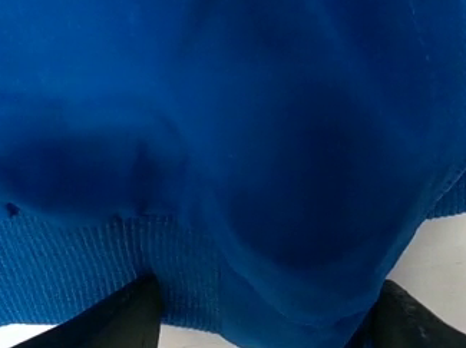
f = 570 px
How far from the camera would you say the blue jacket seen at column 294, row 165 is? Round it.
=> 11 cm
